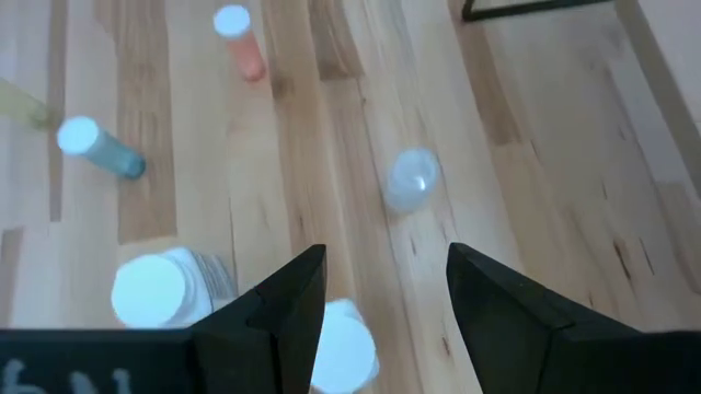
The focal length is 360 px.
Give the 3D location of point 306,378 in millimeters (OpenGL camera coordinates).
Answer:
(-11, -41, -80)

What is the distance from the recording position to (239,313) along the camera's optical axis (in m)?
0.062

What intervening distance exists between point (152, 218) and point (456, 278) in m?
0.268

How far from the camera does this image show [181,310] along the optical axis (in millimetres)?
189

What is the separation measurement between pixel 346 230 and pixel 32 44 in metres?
0.341

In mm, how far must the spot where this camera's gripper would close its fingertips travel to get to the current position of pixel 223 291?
172

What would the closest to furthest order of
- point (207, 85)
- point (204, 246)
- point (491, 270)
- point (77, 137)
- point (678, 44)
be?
point (491, 270) → point (678, 44) → point (77, 137) → point (204, 246) → point (207, 85)

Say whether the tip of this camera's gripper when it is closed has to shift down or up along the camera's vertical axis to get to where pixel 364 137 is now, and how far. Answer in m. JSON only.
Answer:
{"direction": "up", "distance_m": 0.072}

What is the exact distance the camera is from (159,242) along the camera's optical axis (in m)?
0.279

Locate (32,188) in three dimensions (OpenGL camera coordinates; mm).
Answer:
(-268, 9, -289)

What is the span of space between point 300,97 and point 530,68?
213 mm

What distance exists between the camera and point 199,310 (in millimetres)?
206

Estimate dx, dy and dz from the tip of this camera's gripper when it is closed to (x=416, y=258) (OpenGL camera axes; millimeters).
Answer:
(38, -28, -168)

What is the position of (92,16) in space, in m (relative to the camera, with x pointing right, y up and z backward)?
(-0.251, 0.175, -0.332)

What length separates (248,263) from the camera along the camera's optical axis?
0.276 m

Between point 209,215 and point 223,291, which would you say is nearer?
point 223,291

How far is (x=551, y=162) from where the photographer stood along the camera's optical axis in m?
0.299

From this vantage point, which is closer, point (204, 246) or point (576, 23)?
point (204, 246)

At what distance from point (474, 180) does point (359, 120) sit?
0.110m

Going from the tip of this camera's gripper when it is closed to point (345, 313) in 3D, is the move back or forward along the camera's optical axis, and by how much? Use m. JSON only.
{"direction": "forward", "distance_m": 0.084}

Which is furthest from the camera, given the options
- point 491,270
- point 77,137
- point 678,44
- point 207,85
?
point 207,85

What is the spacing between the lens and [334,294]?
0.270 m

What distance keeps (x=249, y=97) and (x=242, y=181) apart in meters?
0.077

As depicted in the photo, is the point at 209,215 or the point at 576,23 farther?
the point at 576,23

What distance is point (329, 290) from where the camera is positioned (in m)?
0.271

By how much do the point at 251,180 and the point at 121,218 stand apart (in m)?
0.109

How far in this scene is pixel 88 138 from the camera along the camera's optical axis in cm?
23.5
